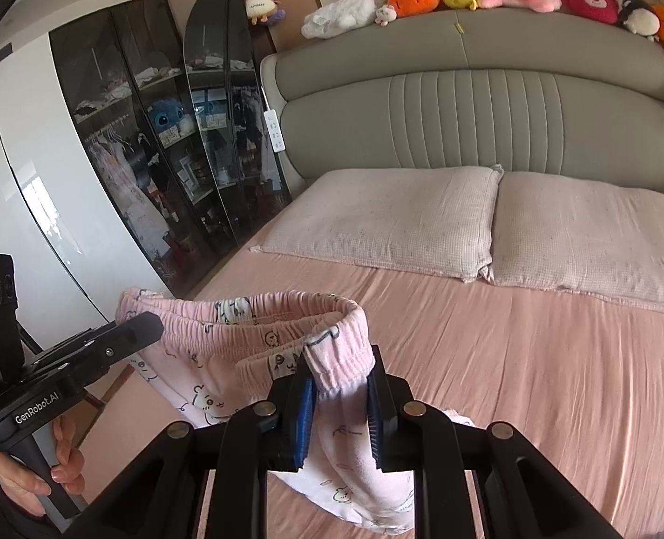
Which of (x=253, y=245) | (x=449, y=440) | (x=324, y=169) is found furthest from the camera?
(x=324, y=169)

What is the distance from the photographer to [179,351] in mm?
148

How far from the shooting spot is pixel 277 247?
2.869ft

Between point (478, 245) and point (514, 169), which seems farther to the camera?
point (514, 169)

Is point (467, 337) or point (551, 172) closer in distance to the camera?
point (467, 337)

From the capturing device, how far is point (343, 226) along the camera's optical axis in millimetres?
788

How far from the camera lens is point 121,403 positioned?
57.9 centimetres

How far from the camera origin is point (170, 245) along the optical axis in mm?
1510

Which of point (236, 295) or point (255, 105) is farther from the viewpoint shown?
point (255, 105)

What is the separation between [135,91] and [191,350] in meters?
1.664

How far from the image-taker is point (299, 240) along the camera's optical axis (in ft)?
2.722

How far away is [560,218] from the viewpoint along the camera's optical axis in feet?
1.673

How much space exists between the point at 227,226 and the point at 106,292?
91.0 centimetres

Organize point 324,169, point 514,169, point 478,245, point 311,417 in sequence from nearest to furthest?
point 311,417 < point 478,245 < point 514,169 < point 324,169

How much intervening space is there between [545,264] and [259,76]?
1.167 meters

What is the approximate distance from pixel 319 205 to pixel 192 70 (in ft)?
4.322

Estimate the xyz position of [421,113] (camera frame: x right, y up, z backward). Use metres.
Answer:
(0.265, 0.475, -0.742)

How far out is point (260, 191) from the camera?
1.947m

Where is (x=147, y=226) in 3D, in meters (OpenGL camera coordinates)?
(-1.007, 0.240, -1.319)

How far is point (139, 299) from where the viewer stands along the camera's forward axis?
0.145 metres

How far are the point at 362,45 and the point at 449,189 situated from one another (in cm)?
56.9

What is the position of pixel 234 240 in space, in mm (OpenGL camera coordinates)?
(-671, 201, -1896)

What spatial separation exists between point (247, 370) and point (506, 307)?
0.521 m
